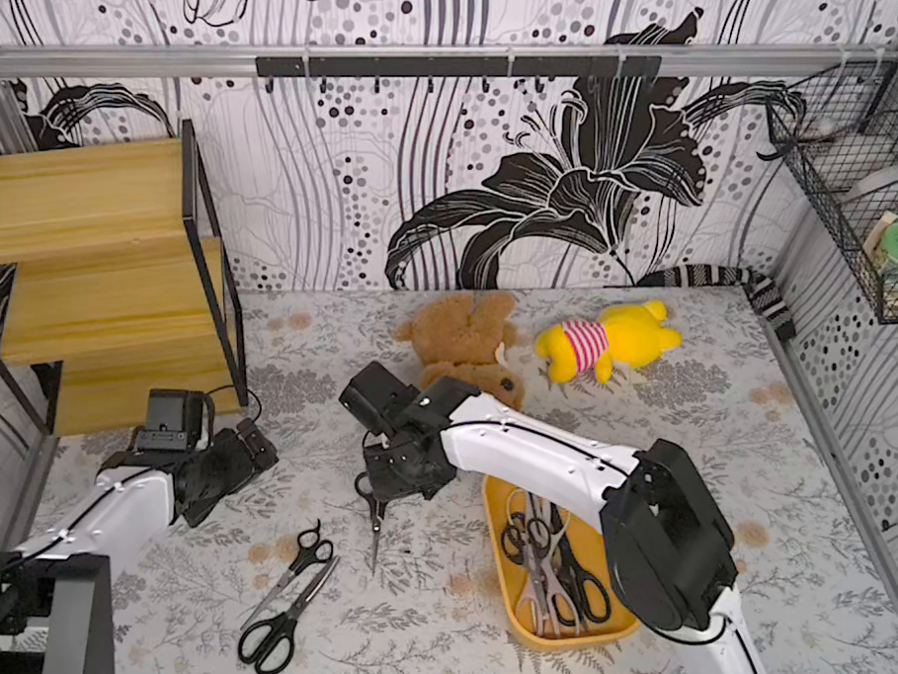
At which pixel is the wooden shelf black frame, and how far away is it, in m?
(122, 312), 1.031 m
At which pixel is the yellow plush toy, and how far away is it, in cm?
(599, 353), 108.4 cm
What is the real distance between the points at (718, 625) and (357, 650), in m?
0.432
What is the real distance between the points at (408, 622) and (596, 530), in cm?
40.3
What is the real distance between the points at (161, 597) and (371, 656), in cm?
27.6
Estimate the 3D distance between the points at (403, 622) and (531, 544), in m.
0.186
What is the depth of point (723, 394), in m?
1.100
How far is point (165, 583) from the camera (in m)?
0.919
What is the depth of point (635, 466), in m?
0.573
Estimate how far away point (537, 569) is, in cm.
89.3
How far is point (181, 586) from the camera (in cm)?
91.3
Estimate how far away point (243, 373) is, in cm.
111.8
